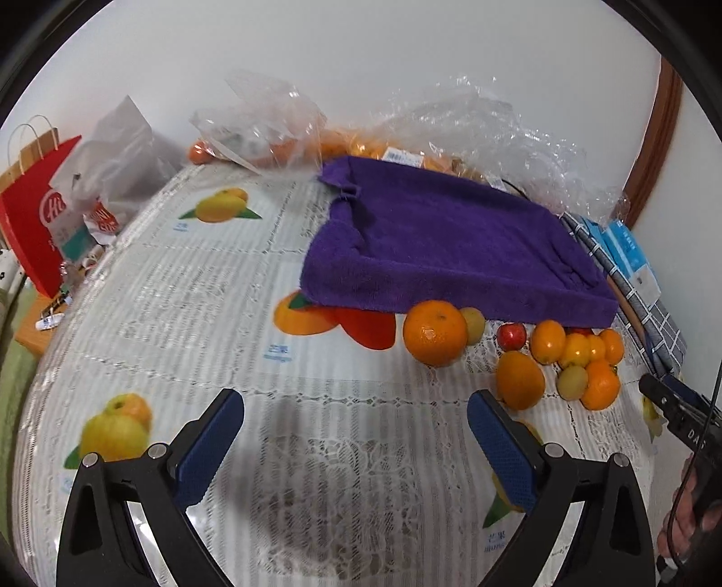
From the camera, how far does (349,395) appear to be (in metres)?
0.151

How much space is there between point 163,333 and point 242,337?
5.8cm

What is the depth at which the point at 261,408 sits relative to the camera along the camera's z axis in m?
0.137

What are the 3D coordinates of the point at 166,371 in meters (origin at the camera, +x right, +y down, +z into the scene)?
(-0.114, 0.035, 0.136)

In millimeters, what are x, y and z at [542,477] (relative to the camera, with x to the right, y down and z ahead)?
(53, 47, 55)

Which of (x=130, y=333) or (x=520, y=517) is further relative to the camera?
(x=130, y=333)

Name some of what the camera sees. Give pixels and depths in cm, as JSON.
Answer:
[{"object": "bench", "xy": [190, 289], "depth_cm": 17.8}]

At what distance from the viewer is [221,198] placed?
257 millimetres

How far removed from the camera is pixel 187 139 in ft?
1.270

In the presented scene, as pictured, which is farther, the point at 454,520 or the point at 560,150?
the point at 560,150

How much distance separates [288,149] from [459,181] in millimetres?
223

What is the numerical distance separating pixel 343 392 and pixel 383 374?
28 millimetres

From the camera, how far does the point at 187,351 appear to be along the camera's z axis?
0.148 metres

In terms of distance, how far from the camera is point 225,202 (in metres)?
0.254

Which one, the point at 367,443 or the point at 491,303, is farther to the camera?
the point at 491,303

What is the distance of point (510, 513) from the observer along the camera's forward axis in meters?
0.110

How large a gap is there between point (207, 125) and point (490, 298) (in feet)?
0.854

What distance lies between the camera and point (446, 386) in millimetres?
164
